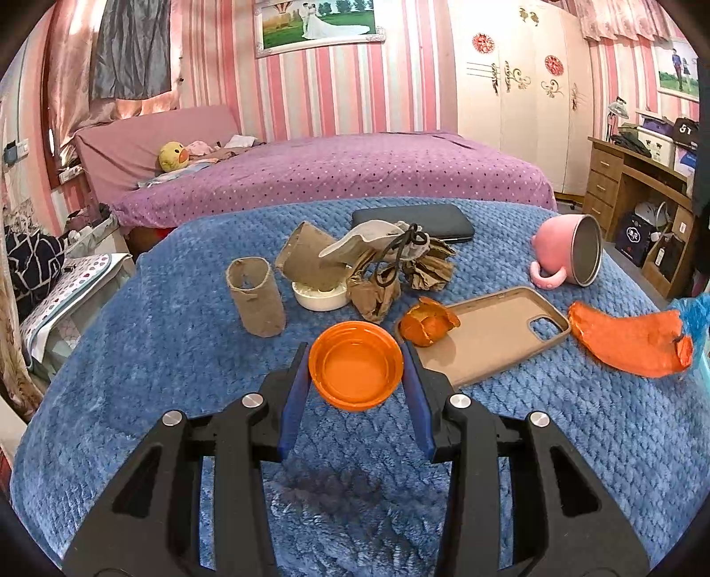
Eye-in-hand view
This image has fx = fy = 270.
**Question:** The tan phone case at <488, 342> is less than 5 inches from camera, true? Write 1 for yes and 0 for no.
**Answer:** 0

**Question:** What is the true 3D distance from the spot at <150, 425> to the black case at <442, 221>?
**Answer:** approx. 14.8 inches

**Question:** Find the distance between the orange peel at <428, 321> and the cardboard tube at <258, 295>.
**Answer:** approx. 4.9 inches

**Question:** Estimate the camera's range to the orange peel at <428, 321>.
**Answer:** approx. 7.5 inches

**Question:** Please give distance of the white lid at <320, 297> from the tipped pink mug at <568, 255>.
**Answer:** approx. 9.6 inches

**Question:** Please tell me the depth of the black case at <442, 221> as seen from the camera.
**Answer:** approx. 13.3 inches

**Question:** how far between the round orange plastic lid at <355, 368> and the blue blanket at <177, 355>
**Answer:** approx. 7.0 inches

